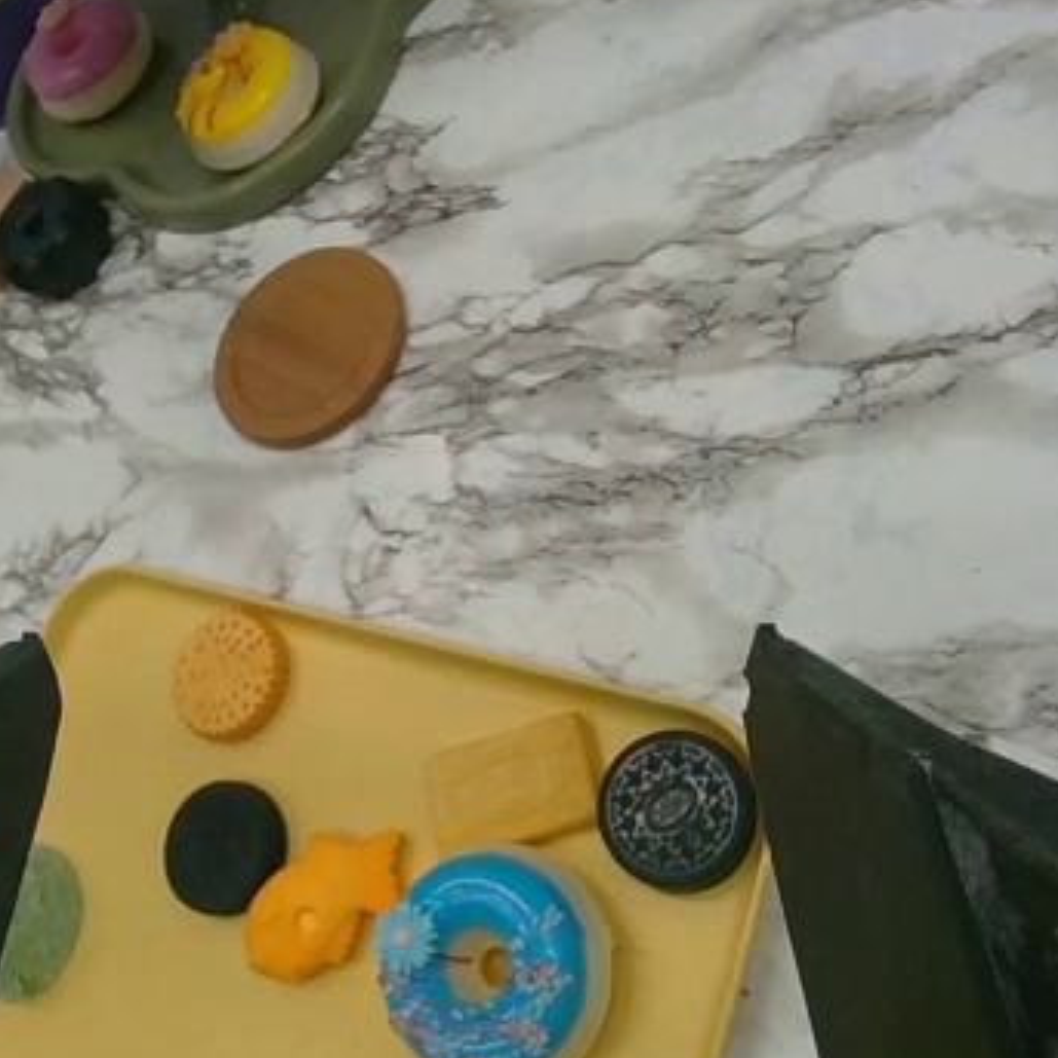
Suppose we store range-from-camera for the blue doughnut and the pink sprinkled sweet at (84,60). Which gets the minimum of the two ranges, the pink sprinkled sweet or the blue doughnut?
the blue doughnut
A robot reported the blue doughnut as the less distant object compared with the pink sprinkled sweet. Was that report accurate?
yes
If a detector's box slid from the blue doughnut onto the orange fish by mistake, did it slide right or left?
left
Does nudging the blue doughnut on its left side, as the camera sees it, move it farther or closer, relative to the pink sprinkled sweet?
farther
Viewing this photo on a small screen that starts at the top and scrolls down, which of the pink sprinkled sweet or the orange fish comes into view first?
the pink sprinkled sweet
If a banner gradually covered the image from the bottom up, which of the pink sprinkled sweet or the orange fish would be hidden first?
the orange fish
